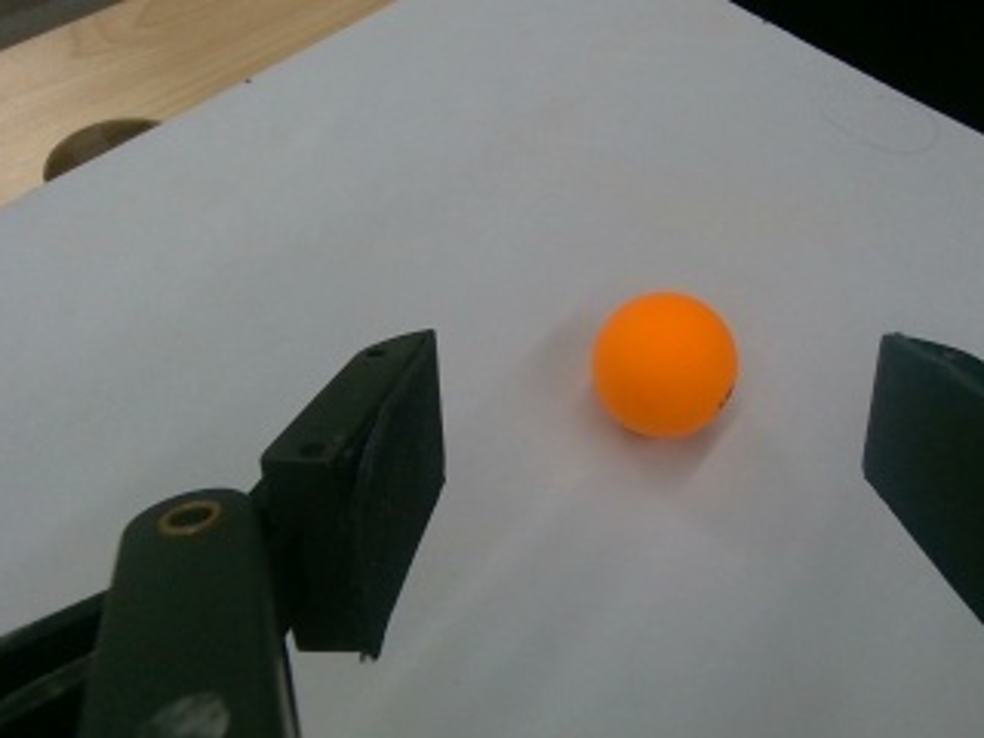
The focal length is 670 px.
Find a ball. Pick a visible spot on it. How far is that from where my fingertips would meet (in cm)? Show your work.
Where the fingertips would meet: at (647, 381), depth ≈ 11.2 cm
Ball: at (668, 364), depth ≈ 17.3 cm
Ahead = object depth - fingertip depth = 17.3 - 11.2 = 6.1 cm
Right of the fingertips ≈ 1.1 cm
Down from the fingertips ≈ -0.3 cm
Straight-line distance = √(ahead² + right² + down²) = √(6.1² + 1.1² + (-0.3)²) = 6.2 cm
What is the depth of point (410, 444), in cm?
8.9
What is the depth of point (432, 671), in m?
0.157
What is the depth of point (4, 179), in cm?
24.1
